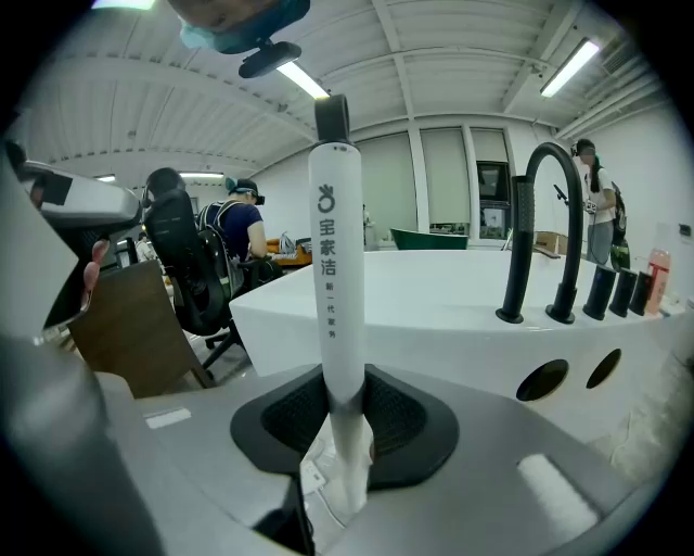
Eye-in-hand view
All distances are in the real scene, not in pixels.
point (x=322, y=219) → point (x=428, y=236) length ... 2.39 m
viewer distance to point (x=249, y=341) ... 0.38 m
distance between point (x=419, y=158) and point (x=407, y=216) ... 1.08 m
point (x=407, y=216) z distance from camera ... 2.81 m
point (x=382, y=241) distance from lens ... 3.05 m
